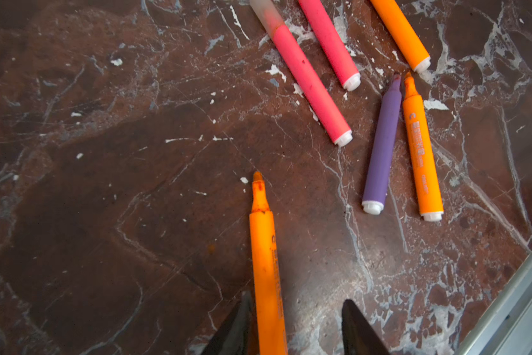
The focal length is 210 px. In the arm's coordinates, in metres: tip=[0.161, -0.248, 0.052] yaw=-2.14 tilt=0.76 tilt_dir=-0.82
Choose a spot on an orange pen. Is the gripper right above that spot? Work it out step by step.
Orange pen: pixel (268, 293)
Going straight down, the gripper lands at: (280, 299)
Offset right in the image ≈ -0.008 m
Offset up in the image ≈ 0.003 m
Image right, in the arm's axes = (cos(yaw), sin(yaw)) = (cos(-2.14), sin(-2.14)) = (-0.539, -0.842)
Image up, in the arm's axes = (-sin(yaw), cos(yaw)) = (0.842, -0.539)
Move = offset right × image right + offset up × image up = -0.008 × (-0.539, -0.842) + 0.003 × (0.842, -0.539) = (0.007, 0.005) m
Goal = tip + move = (0.161, -0.248) + (0.007, 0.005) = (0.168, -0.243) m
Length of the move = √(0.007² + 0.005²) = 0.009 m
Lined up (within 0.02 m)? 0.009 < 0.02, so yes
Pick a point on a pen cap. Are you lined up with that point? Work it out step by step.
Pen cap: pixel (272, 21)
Going straight down, the gripper lands at: (280, 299)
Offset right in the image ≈ -0.010 m
Offset up in the image ≈ 0.187 m
Image right, in the arm's axes = (cos(yaw), sin(yaw)) = (cos(-2.14), sin(-2.14)) = (-0.539, -0.842)
Image up, in the arm's axes = (-sin(yaw), cos(yaw)) = (0.842, -0.539)
Move = offset right × image right + offset up × image up = -0.010 × (-0.539, -0.842) + 0.187 × (0.842, -0.539) = (0.163, -0.092) m
Goal = tip + move = (0.161, -0.248) + (0.163, -0.092) = (0.324, -0.340) m
Length of the move = √(0.163² + (-0.092)²) = 0.187 m
Lined up (within 0.02 m)? 0.187 ≥ 0.02, so no
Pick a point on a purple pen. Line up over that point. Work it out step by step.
Purple pen: pixel (378, 174)
Going straight down, the gripper lands at: (280, 299)
Offset right in the image ≈ 0.072 m
Offset up in the image ≈ 0.076 m
Image right, in the arm's axes = (cos(yaw), sin(yaw)) = (cos(-2.14), sin(-2.14)) = (-0.539, -0.842)
Image up, in the arm's axes = (-sin(yaw), cos(yaw)) = (0.842, -0.539)
Move = offset right × image right + offset up × image up = 0.072 × (-0.539, -0.842) + 0.076 × (0.842, -0.539) = (0.025, -0.102) m
Goal = tip + move = (0.161, -0.248) + (0.025, -0.102) = (0.186, -0.350) m
Length of the move = √(0.025² + (-0.102)²) = 0.105 m
Lined up before the move (within 0.02 m)? 0.105 ≥ 0.02, so no
